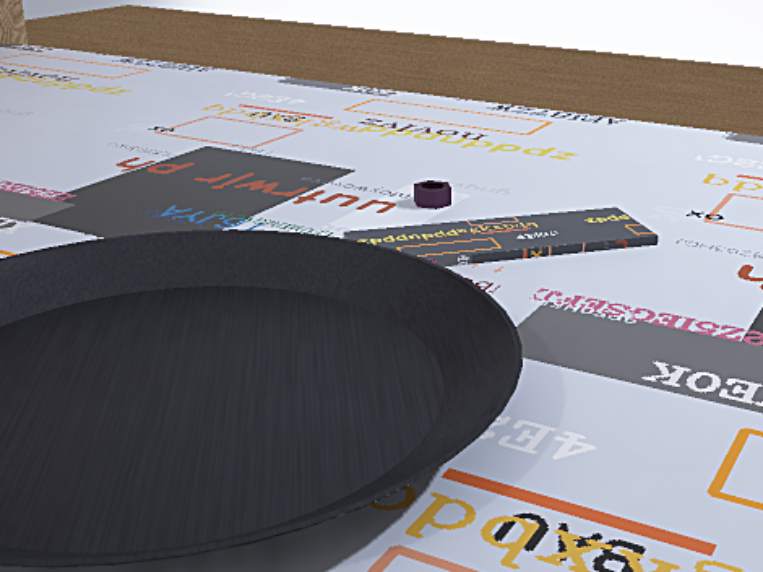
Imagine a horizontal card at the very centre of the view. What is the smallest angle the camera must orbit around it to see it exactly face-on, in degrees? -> approximately 68°
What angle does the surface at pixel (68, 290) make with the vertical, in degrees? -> approximately 59°
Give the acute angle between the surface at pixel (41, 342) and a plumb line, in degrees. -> approximately 90°
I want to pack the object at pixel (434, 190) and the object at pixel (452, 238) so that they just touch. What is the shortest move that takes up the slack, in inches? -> approximately 1 inch
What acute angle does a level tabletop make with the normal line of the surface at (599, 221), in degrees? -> approximately 90°
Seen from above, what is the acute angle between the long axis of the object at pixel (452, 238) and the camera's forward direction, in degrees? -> approximately 77°
